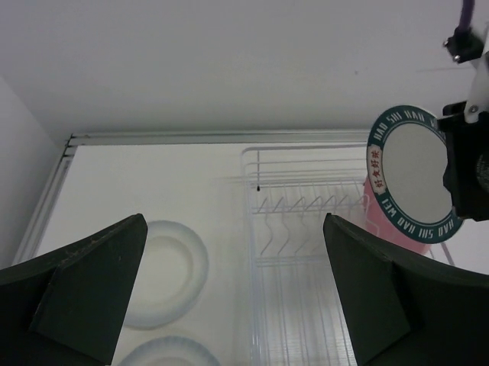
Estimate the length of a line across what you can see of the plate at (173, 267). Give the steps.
Physical size ≈ 17.6 cm
Edges: (159, 325), (183, 224)
Size in the image = √((183 - 159)² + (325 - 224)²) = 104 px
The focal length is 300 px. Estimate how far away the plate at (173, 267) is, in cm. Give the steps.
Distance = focal length × physical size / size in the image = 300 × 17.6 / 104 = 50.8 cm
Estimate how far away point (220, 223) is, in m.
0.598
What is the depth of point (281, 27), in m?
0.562
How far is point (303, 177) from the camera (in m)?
0.663
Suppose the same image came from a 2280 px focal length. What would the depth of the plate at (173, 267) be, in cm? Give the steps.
Distance = focal length × physical size / size in the image = 2280 × 17.6 / 104 = 385.8 cm
